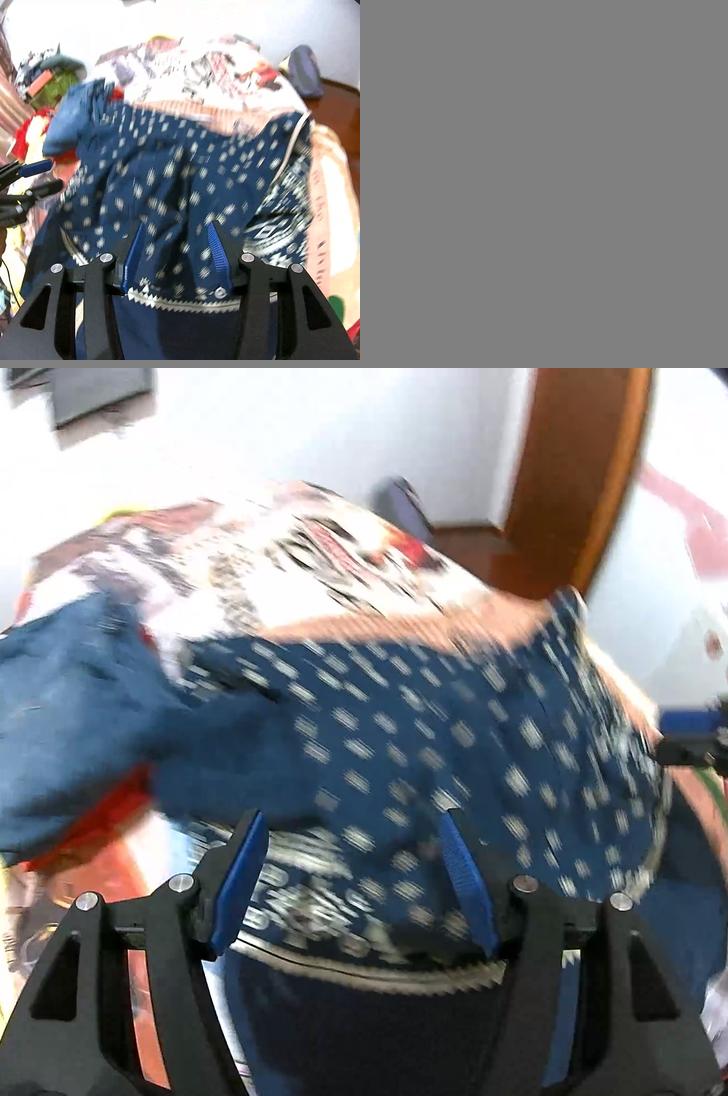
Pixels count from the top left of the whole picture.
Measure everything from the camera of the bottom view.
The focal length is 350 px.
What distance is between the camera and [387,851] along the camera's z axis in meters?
0.196

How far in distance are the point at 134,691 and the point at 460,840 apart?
25.1 cm

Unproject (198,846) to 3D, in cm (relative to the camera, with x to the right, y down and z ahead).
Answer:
(-11.5, 8.0, 21.0)

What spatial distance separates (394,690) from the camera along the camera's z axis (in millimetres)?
275

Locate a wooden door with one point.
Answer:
(572, 463)

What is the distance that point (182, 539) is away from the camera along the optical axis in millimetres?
517

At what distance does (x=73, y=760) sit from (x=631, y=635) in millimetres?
1432

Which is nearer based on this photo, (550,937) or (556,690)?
(550,937)

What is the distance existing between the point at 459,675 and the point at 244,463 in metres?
1.366

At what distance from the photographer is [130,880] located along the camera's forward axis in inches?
8.91

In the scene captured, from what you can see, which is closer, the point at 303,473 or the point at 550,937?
the point at 550,937

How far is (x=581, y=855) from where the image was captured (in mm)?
194

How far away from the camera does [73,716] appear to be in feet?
0.711

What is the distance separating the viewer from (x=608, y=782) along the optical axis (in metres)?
0.244

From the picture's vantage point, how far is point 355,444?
1148mm

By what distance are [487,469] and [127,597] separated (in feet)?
6.867

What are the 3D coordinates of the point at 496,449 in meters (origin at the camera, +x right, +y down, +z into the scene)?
(0.805, -1.676, 1.422)

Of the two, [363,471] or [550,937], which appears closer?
[550,937]
